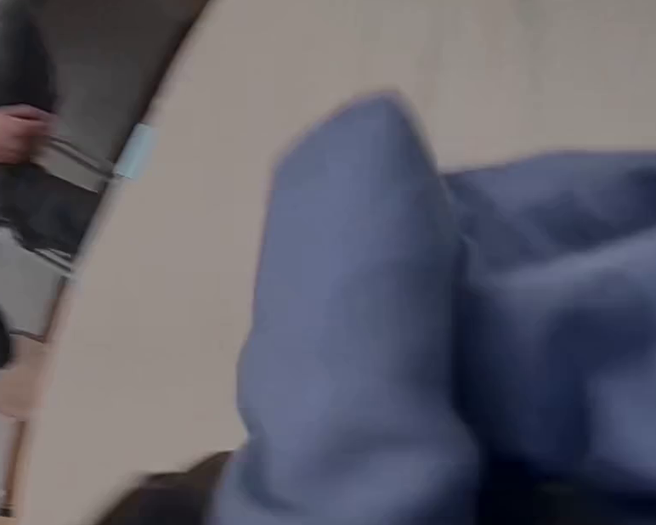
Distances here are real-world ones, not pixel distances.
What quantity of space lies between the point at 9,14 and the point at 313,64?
74.6 cm

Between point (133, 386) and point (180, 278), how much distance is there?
0.07 meters

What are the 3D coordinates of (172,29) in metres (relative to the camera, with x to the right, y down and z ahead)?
(-0.638, -0.931, 1.737)

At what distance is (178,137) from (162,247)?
95mm

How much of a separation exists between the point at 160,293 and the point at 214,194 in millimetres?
65

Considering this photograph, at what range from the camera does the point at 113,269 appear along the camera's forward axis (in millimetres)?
315

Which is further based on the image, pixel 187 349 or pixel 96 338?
pixel 96 338

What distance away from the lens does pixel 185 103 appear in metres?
0.35

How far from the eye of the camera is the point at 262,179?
24.8 cm

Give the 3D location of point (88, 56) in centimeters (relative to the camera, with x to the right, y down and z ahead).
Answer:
(-85.3, -71.6, 147.6)

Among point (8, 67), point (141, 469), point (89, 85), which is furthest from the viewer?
point (89, 85)

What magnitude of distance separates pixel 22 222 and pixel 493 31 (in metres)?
0.77

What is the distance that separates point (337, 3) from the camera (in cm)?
27.9

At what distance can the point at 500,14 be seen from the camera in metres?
0.19

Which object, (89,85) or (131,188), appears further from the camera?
(89,85)

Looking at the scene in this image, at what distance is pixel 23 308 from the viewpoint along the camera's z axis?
1.32 metres

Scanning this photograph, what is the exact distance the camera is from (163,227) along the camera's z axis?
0.964 feet

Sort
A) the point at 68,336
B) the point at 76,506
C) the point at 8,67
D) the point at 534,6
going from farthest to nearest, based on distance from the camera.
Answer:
the point at 8,67
the point at 68,336
the point at 76,506
the point at 534,6

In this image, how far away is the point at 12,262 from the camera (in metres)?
1.29

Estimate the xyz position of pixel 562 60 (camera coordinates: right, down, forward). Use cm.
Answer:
(9.3, -8.0, 16.6)

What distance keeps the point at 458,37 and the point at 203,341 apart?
0.19 meters

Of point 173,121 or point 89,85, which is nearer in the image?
point 173,121

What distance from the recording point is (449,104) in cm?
19.3
